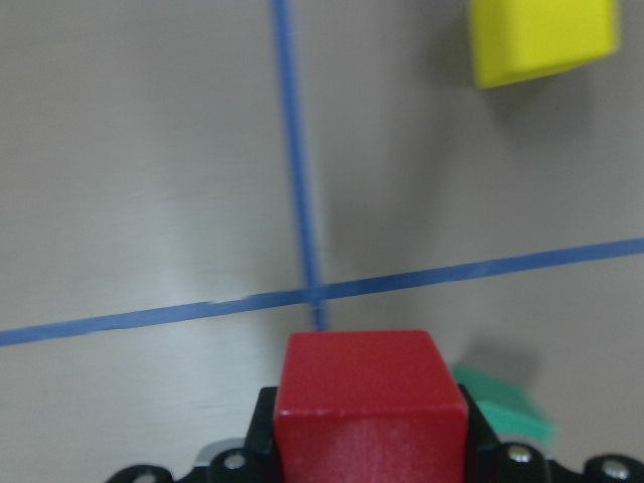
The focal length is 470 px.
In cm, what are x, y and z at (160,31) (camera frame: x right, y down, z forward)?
(-9.7, -11.9, 26.9)

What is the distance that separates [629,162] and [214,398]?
308mm

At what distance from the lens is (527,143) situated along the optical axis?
0.29 m

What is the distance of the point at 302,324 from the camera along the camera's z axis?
0.31 m

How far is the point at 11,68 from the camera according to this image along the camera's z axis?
0.27 m

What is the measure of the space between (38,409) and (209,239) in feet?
0.55

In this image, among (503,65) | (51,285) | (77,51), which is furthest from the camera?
(51,285)

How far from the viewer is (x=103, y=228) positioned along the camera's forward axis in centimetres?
29.3

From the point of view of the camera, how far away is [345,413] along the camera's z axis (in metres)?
0.12

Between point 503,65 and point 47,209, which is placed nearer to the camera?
point 503,65

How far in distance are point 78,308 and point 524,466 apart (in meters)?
0.29

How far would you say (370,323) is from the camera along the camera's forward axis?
1.018 feet

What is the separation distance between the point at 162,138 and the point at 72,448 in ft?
0.73

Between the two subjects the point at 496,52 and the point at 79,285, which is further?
the point at 79,285

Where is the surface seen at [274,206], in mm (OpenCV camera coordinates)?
(-35, -21, 292)

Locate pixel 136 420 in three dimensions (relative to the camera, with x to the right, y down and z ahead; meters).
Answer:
(-0.132, 0.123, 0.321)

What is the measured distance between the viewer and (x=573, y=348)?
318mm

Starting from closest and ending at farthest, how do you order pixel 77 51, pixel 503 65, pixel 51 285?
pixel 503 65
pixel 77 51
pixel 51 285

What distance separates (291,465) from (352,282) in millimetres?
188

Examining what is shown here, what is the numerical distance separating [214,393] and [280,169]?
15.8 centimetres

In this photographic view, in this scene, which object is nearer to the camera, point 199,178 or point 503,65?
point 503,65

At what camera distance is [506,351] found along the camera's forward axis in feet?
1.04

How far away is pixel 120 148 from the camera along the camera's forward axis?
28.3 cm
